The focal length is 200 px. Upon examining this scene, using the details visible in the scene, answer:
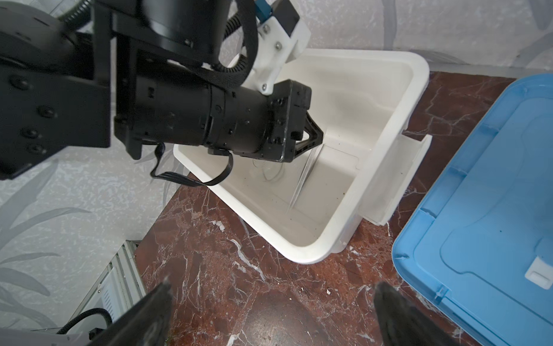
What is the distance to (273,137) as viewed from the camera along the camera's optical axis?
185mm

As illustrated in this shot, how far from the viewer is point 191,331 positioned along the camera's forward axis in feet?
1.271

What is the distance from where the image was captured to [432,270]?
10.50 inches

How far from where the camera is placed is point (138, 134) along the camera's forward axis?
133 mm

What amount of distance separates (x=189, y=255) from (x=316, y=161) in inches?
14.13

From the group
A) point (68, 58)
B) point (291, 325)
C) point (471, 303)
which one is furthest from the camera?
point (291, 325)

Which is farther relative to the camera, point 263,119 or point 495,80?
point 495,80

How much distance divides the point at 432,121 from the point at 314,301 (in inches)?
13.38

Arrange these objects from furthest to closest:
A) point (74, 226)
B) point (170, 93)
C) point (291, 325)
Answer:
point (74, 226), point (291, 325), point (170, 93)

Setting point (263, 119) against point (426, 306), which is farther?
point (426, 306)

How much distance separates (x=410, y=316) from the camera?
0.071m

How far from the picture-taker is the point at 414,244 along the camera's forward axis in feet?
0.944

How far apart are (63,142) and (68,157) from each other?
505 mm

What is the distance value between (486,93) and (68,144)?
508 millimetres

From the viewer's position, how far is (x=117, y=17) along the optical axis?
0.331ft

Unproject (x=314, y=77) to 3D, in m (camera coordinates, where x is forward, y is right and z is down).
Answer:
(0.316, 0.059, -0.138)

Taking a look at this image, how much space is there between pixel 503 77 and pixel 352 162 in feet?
0.828

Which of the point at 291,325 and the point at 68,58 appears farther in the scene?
the point at 291,325

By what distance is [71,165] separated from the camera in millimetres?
457

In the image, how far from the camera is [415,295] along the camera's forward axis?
268mm

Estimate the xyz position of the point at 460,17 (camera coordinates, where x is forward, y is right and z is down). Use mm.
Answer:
(338, 297, -236)

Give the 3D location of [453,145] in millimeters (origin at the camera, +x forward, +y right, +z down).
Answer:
(320, 274, -40)

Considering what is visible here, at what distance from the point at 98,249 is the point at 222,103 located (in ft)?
2.217
